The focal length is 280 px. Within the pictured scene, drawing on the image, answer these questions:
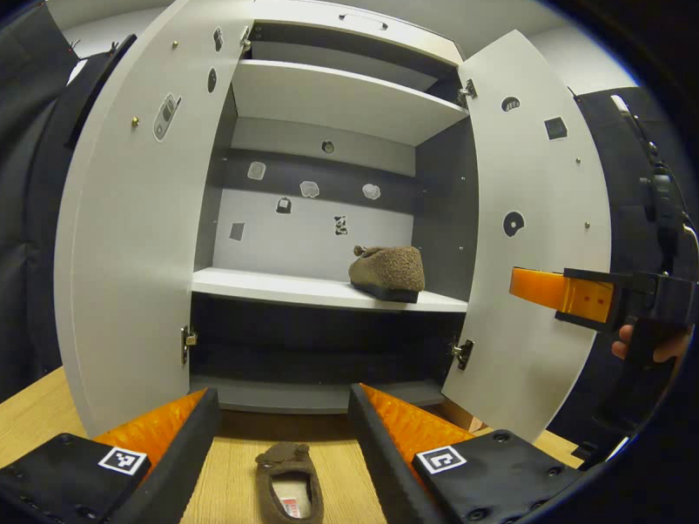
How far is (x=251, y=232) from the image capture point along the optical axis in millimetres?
659

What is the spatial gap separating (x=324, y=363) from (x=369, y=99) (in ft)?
2.16

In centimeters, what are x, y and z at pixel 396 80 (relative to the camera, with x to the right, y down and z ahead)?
(16.7, -55.5, 60.9)

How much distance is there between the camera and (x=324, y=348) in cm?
65.5

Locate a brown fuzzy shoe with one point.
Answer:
(289, 491)

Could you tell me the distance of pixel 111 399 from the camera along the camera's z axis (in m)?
0.12

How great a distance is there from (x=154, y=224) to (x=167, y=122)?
0.11 meters

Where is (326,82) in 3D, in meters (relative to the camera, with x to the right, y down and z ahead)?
(-0.019, -0.420, 0.465)

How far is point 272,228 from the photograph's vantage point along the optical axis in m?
0.67

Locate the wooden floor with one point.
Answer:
(215, 513)

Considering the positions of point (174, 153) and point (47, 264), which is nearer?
point (174, 153)

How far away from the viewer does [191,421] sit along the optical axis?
0.09 m

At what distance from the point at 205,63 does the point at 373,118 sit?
0.48 metres

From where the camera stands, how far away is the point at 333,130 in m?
0.68

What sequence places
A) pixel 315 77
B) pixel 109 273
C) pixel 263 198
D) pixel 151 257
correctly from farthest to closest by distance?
pixel 263 198 > pixel 315 77 > pixel 151 257 > pixel 109 273

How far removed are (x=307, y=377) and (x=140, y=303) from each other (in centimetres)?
38.3

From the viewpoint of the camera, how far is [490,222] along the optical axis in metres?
0.44

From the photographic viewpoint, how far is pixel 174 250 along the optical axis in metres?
0.25

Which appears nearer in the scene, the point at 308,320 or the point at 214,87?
the point at 214,87
